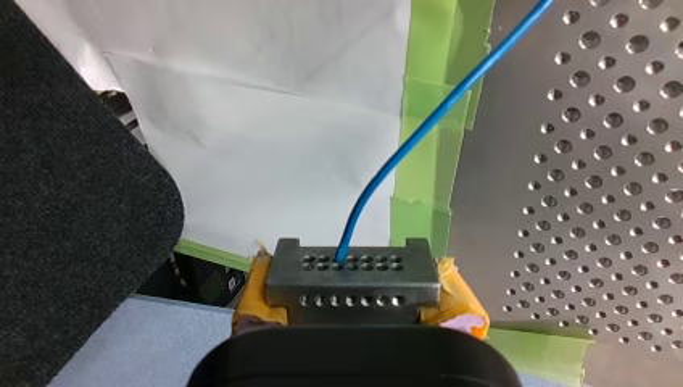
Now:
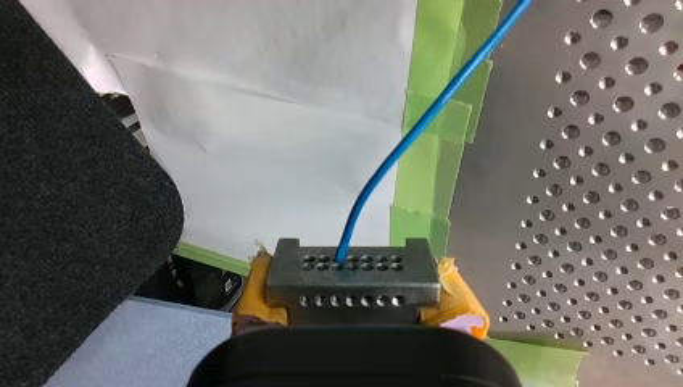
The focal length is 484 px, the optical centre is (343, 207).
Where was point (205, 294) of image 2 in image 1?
[208, 291]
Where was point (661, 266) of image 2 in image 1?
[666, 250]
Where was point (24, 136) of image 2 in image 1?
[22, 135]
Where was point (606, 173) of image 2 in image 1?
[608, 156]
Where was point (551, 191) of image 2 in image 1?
[553, 176]
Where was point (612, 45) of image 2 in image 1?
[612, 24]
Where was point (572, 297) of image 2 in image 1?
[576, 284]
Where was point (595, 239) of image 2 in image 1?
[598, 224]
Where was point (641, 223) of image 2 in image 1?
[645, 206]
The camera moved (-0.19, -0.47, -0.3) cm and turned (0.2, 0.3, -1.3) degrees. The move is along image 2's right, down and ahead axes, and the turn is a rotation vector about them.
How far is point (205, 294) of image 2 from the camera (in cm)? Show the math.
Match in image 1: (208, 291)
Lens distortion: small
With the camera's turn undone = (208, 291) rotated by (-0.2, -0.3, 1.3) degrees = (203, 290)
Disparity in y = 290 - 294 = -4 px, too small to triangulate
Depth ≈ 92.6 cm
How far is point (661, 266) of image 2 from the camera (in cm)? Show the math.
Match in image 1: (666, 250)
Lens distortion: small
With the camera's turn undone = (666, 250) rotated by (-0.2, -0.3, 1.3) degrees = (661, 259)
Disparity in y = 259 - 266 = -7 px, too small to triangulate
Depth ≈ 28.9 cm
